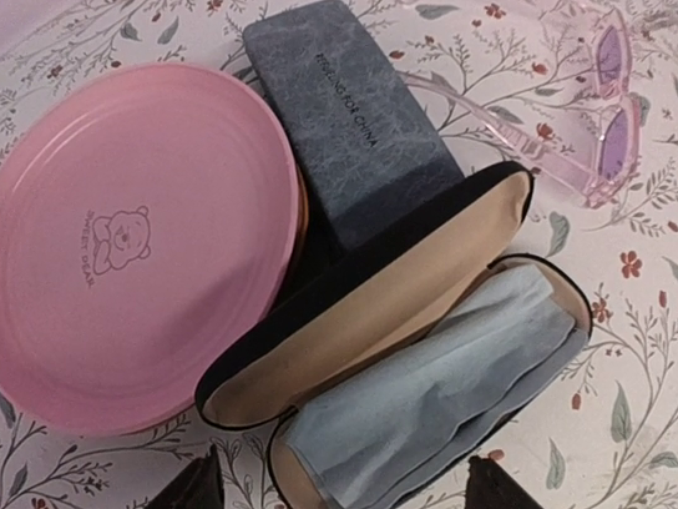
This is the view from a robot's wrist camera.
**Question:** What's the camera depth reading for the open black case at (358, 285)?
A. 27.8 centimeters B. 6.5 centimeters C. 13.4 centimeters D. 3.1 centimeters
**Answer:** C

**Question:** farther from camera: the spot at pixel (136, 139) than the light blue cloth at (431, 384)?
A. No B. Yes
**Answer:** B

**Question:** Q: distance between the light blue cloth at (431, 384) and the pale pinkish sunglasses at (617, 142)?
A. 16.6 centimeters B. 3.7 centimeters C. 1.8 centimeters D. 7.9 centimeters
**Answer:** A

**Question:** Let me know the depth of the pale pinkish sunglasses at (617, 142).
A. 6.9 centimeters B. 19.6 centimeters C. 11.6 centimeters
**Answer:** B

